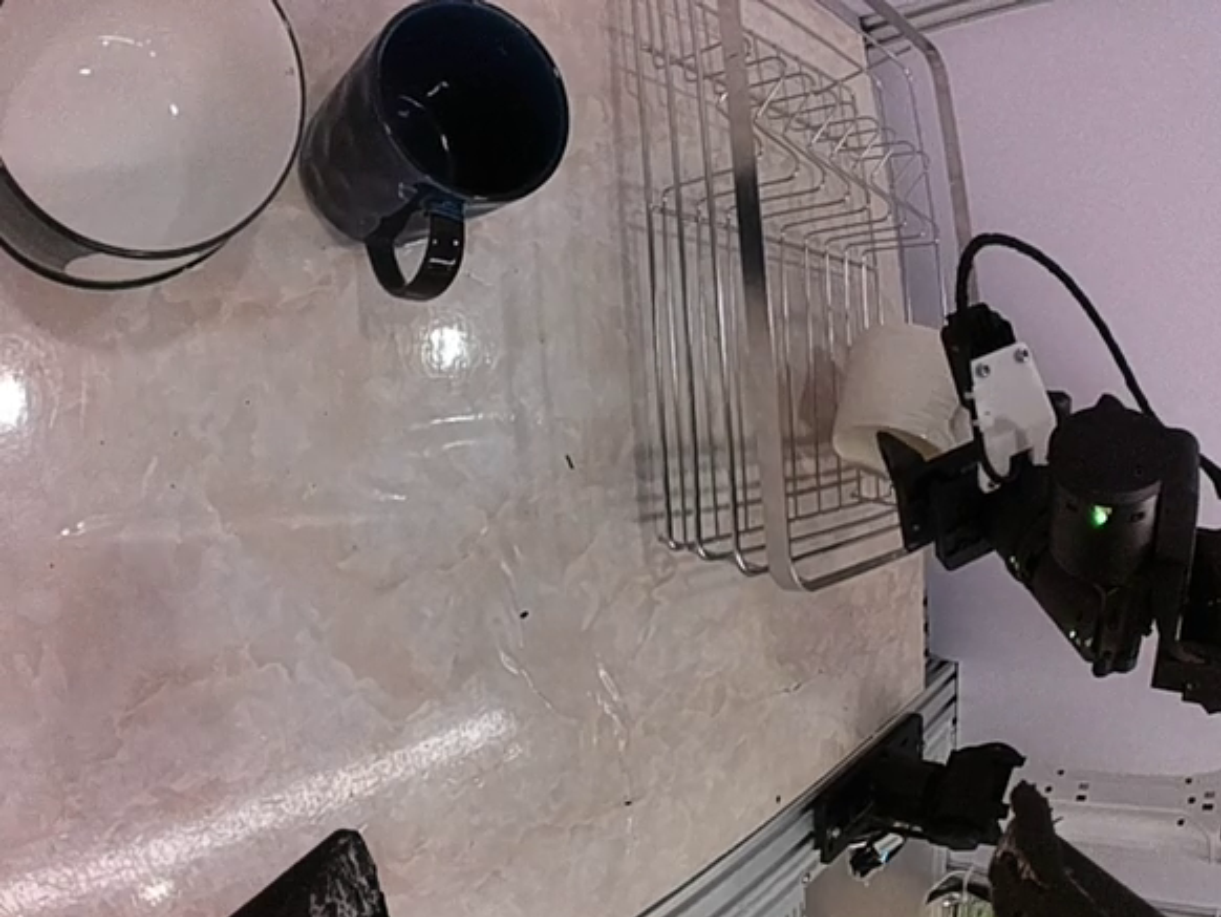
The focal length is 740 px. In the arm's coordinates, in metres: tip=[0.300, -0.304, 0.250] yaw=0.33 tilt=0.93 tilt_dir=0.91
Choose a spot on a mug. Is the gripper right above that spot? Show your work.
Mug: at (445, 124)
Going straight down, the gripper lands at: (226, 642)
Error right in the image ≈ 0.088 m
Error up in the image ≈ 0.232 m
Image right, in the arm's axes = (cos(yaw), sin(yaw)) = (cos(0.33), sin(0.33)) = (0.946, 0.324)
Image up, in the arm's axes = (-sin(yaw), cos(yaw)) = (-0.324, 0.946)
Move = error right × image right + error up × image up = 0.088 × (0.946, 0.324) + 0.232 × (-0.324, 0.946) = (0.008, 0.248) m
New position = tip + move = (0.300, -0.304) + (0.008, 0.248) = (0.308, -0.056) m
Length of the move = √(0.008² + 0.248²) = 0.248 m
Lined up (within 0.02 m)? 0.248 ≥ 0.02, so no
